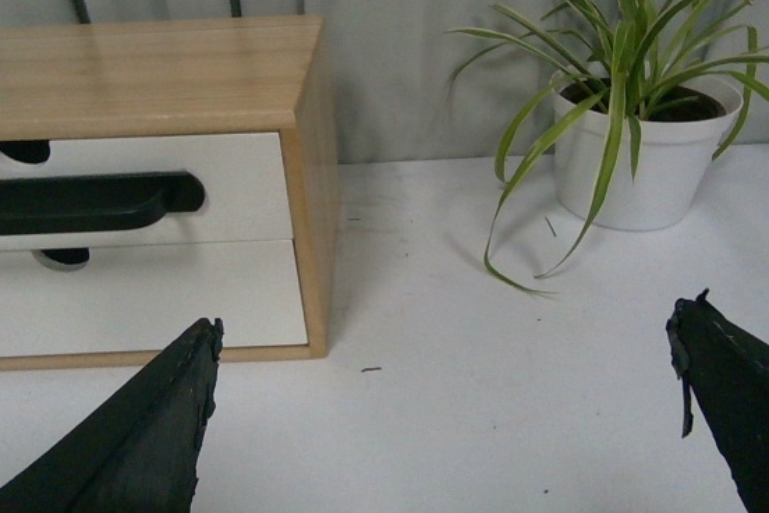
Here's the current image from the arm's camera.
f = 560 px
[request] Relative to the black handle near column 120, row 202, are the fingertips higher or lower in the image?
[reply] In the image, the fingertips appear lower than the black handle near column 120, row 202.
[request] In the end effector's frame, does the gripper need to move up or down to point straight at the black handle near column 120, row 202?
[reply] You'd move down.
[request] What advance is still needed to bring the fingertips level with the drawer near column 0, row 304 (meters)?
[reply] 0.229m.
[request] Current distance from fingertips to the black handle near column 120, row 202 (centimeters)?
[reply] About 27.6cm from the black handle near column 120, row 202.
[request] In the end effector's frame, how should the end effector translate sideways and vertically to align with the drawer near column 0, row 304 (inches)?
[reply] It's 11.1in left and 7.8in down in the gripper's frame.
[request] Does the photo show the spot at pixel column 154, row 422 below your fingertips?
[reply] Yes.
